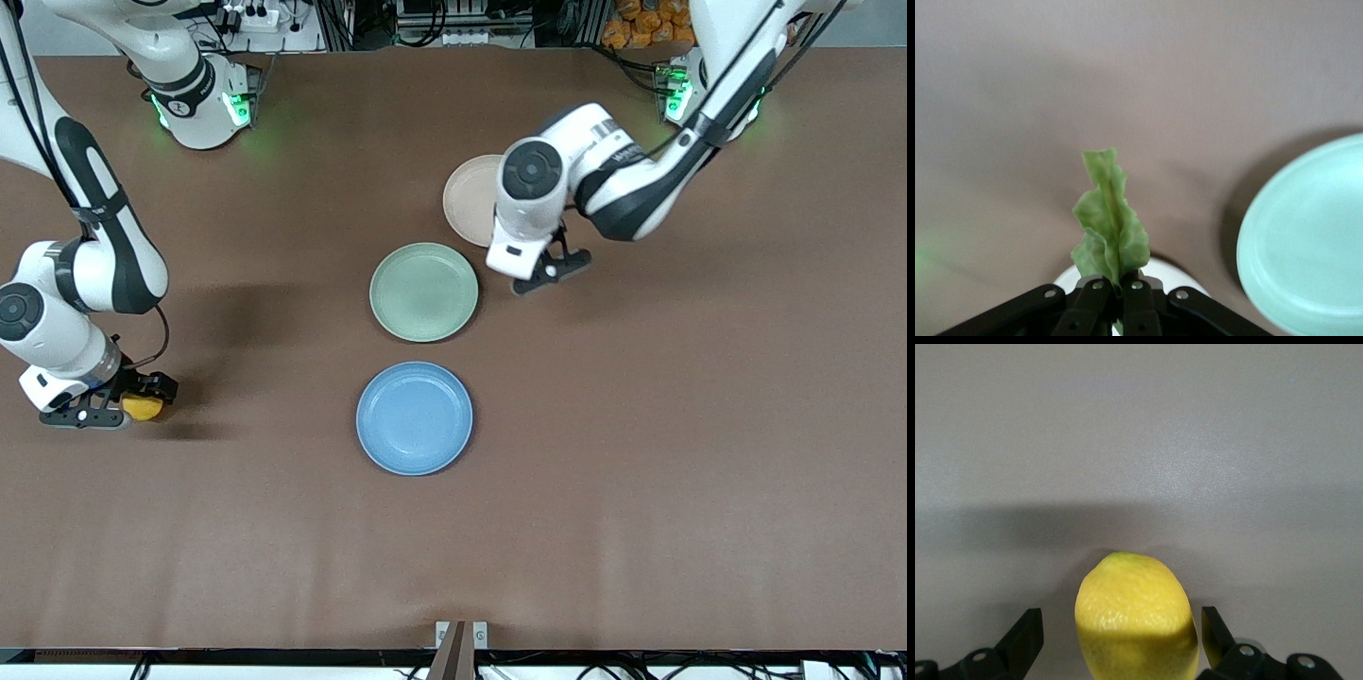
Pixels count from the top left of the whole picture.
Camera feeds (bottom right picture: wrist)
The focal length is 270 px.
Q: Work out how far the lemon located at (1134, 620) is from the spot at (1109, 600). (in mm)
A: Looks like 16 mm.
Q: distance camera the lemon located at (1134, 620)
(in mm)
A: Looks like 126 mm.
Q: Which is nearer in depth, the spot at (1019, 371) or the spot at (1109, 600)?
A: The spot at (1109, 600) is nearer the lens.
